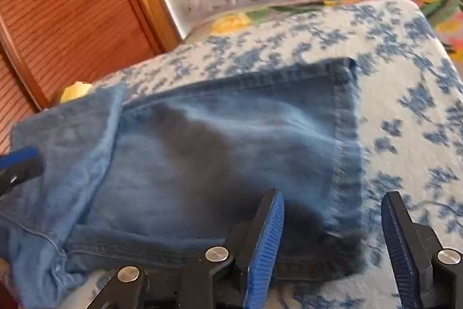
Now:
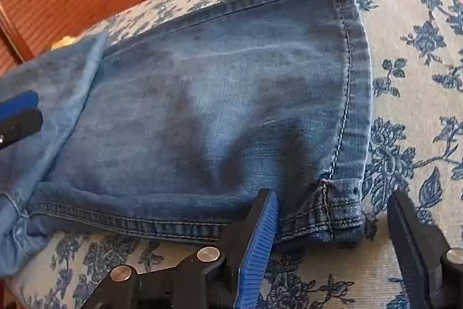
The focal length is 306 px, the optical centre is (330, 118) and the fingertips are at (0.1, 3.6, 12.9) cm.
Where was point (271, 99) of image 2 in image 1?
[280, 161]
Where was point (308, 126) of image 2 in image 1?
[311, 185]
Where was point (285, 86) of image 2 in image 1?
[292, 151]
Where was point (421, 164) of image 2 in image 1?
[414, 207]
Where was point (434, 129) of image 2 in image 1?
[424, 179]
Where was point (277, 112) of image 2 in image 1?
[285, 172]
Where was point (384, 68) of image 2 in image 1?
[383, 128]
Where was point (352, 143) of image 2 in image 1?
[349, 194]
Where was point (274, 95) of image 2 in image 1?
[282, 158]
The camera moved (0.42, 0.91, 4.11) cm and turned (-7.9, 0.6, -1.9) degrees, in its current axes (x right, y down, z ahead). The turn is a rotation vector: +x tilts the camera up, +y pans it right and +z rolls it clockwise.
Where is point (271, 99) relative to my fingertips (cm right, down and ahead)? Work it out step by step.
In image 1: (280, 161)
Lens distortion: too large to triangulate
Estimated depth ≈ 17.5 cm
Right of the camera = (x − centre x) × depth / focal length = (271 − 330) × 17.5 / 306 = -3.4 cm
Down from the camera = (y − centre y) × depth / focal length = (99 − 118) × 17.5 / 306 = -1.1 cm
Offset = (right, down, depth) − fingertips = (-3.4, -1.1, 17.5) − (0.1, 3.6, 12.9) = (-3.5, -4.7, 4.6) cm
Would the fingertips close on that exact spot? no
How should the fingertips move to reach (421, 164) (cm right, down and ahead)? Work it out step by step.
In image 1: (414, 207)
Lens distortion: too large to triangulate
Estimated depth ≈ 13.9 cm
Right of the camera ≈ 4.3 cm
Down from the camera ≈ 2.2 cm
Offset = (right, down, depth) − fingertips = (4.3, 2.2, 13.9) − (0.1, 3.6, 12.9) = (4.2, -1.4, 1.0) cm
Would the fingertips close on that exact spot? maybe
